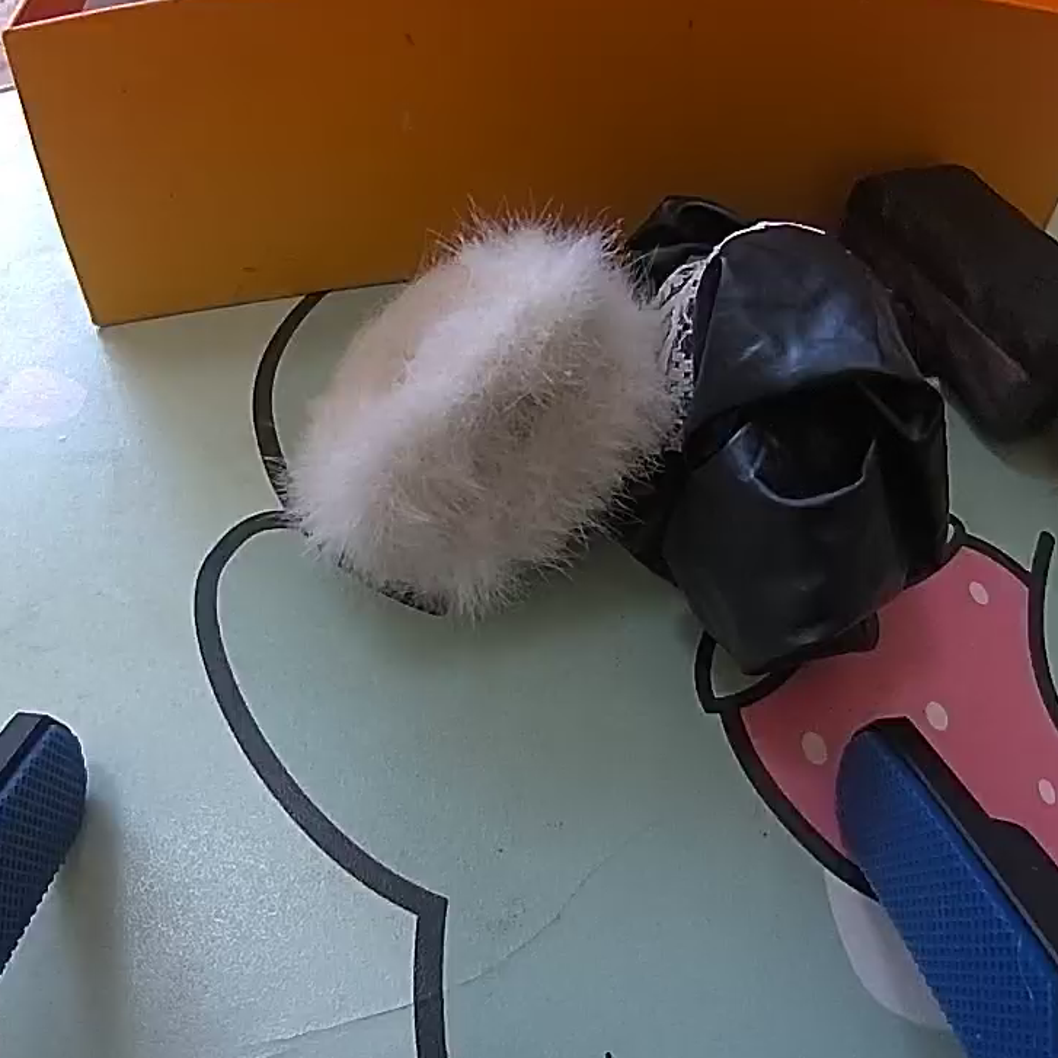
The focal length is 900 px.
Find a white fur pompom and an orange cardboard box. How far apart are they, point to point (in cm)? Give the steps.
White fur pompom: pixel (489, 412), depth ≈ 10.5 cm
Orange cardboard box: pixel (610, 25), depth ≈ 14.0 cm
Difference in the image plane ≈ 7.4 cm
Depth difference = 14.0 - 10.5 = 3.5 cm
Total distance = √(difference in the image plane² + depth difference²) = √(7.4² + 3.5²) = 8.2 cm
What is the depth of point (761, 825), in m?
0.108
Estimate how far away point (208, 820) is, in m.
0.108
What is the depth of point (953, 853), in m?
0.076
